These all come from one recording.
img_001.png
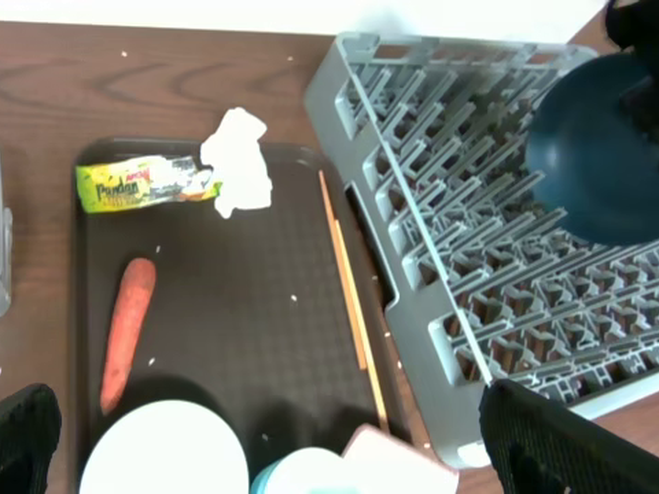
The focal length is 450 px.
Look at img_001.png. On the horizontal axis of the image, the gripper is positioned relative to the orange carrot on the right.
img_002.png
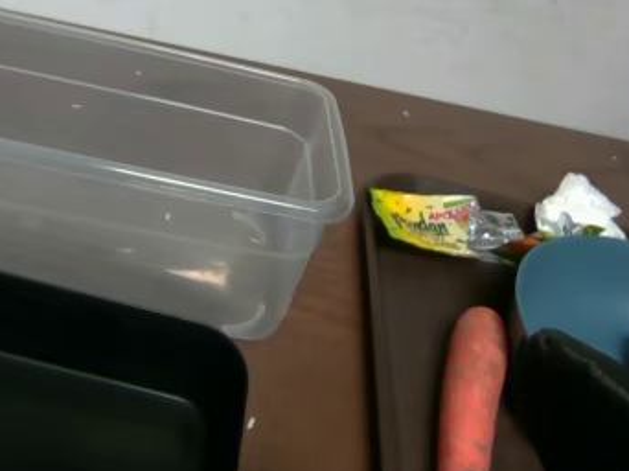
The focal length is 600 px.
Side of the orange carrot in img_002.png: right.
